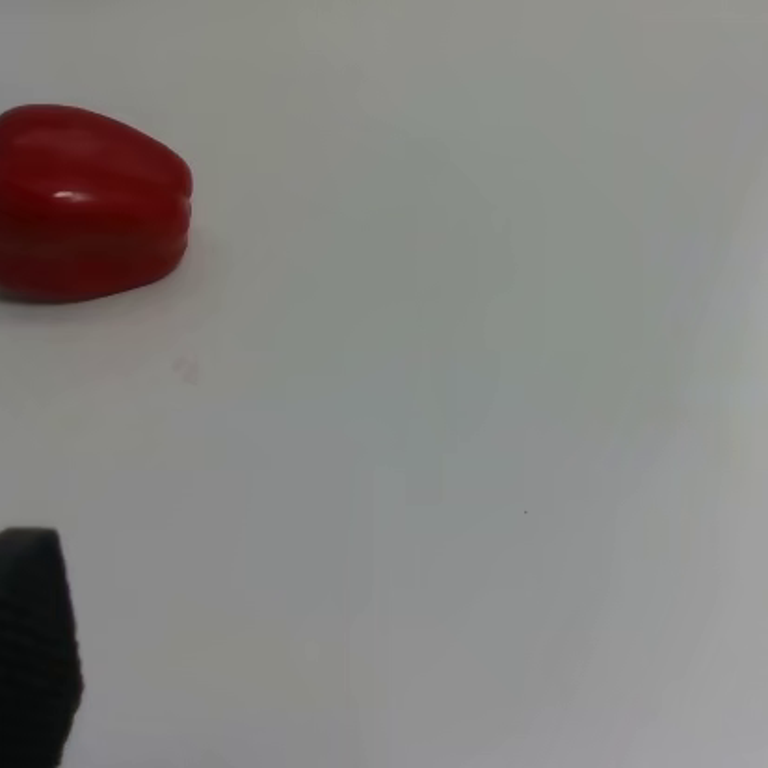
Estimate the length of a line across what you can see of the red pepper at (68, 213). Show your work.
True size ≈ 8.0 cm
Edge pixels: (68, 108), (68, 300)
Apparent size = 300 - 108 = 192 px
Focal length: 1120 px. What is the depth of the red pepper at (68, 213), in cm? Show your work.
Depth = focal length · true size / apparent size = 1120 · 8.0 / 192 = 46.7 cm
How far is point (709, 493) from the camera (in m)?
0.43
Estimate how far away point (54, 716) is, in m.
0.11
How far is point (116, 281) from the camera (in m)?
0.48
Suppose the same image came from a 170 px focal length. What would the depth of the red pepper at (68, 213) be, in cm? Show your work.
Depth = focal length · true size / apparent size = 170 · 8.0 / 192 = 7.1 cm
